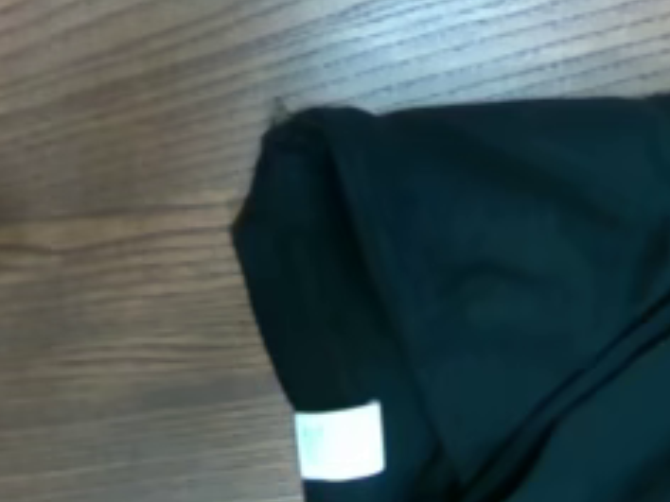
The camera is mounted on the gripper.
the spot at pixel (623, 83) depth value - 34.4 centimetres
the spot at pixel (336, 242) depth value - 34.4 centimetres
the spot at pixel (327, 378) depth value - 34.5 centimetres
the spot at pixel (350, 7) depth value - 33.5 centimetres
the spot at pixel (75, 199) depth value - 34.5 centimetres
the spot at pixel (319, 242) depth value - 34.3 centimetres
